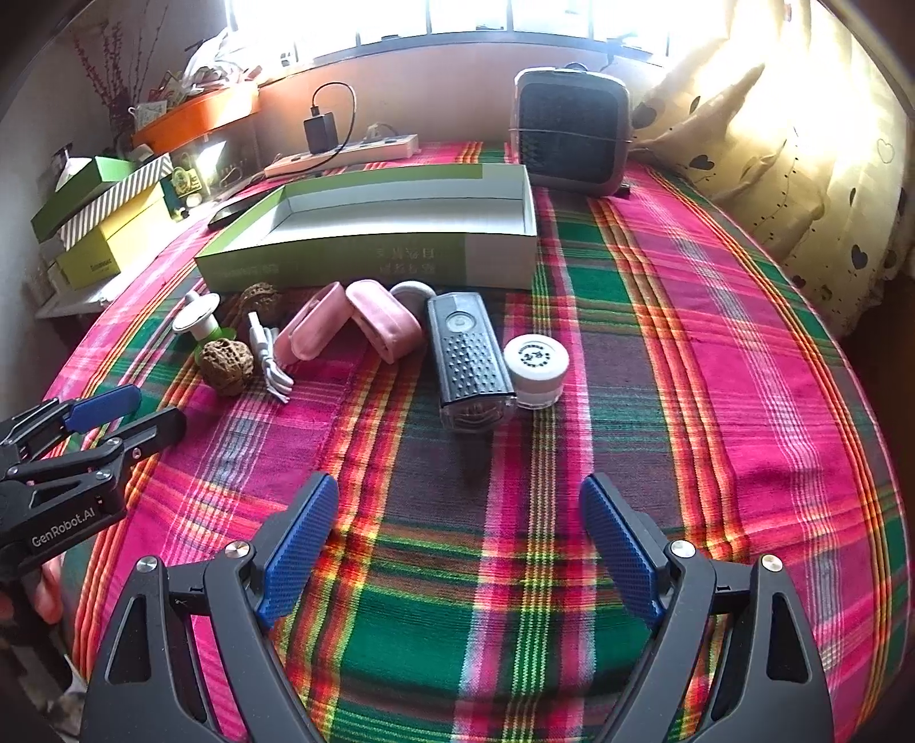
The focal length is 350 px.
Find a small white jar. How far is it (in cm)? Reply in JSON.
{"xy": [537, 368], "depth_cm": 13.3}
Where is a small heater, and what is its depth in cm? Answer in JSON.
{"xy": [572, 132], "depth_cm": 25.4}
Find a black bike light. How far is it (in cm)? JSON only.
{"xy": [469, 359], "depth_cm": 13.2}
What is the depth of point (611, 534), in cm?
8.3
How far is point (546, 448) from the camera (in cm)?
13.1
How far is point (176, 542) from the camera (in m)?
0.105
